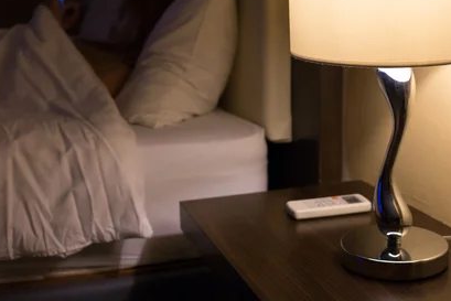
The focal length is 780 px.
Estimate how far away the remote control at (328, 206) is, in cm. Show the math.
Edge pixels: (287, 211), (370, 202)
Physical span parallel to the image plane ~ 16.2 cm
Apparent span = sqrt((370 - 287)**2 + (211 - 202)**2) = 83 px
Distance from the camera = focal length * physical span / apparent span = 780 * 16.2 / 83 = 152.2 cm
